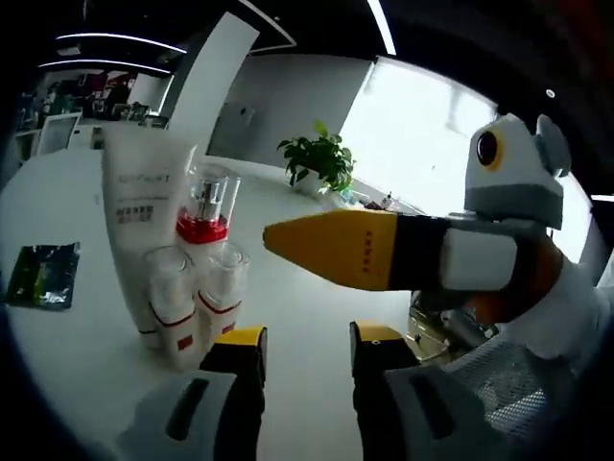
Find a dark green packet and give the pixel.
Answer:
(40,274)

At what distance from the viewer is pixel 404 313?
14.02 inches

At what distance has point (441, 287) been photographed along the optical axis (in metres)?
0.060

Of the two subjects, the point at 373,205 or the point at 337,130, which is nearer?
the point at 373,205

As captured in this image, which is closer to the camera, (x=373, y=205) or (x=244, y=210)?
(x=244, y=210)

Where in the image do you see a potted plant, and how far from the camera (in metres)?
(318, 161), 0.909 metres

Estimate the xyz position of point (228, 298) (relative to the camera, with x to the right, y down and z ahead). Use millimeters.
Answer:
(-58, 48, 129)

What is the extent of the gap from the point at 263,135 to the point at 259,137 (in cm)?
7.6

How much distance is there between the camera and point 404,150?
6.717 ft

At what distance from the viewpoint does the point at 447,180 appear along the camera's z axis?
185.6cm

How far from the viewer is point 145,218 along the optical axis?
0.284ft

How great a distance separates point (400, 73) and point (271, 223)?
2735 mm

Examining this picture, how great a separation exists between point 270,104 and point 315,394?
332.8cm

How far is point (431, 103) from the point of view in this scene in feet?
5.784

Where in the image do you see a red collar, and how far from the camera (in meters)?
[206, 216], 0.129 meters

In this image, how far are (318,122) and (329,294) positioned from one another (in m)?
0.907

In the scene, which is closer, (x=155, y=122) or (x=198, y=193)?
(x=198, y=193)

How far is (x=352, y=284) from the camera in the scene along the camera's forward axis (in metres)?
0.070

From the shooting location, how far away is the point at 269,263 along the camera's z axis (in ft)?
1.140

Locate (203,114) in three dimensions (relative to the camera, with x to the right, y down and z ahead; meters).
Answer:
(-1.458, -1.580, 2.151)

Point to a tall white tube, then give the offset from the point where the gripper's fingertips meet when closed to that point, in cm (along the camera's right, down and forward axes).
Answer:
(144,211), offset (-9.1, -6.1, -3.9)
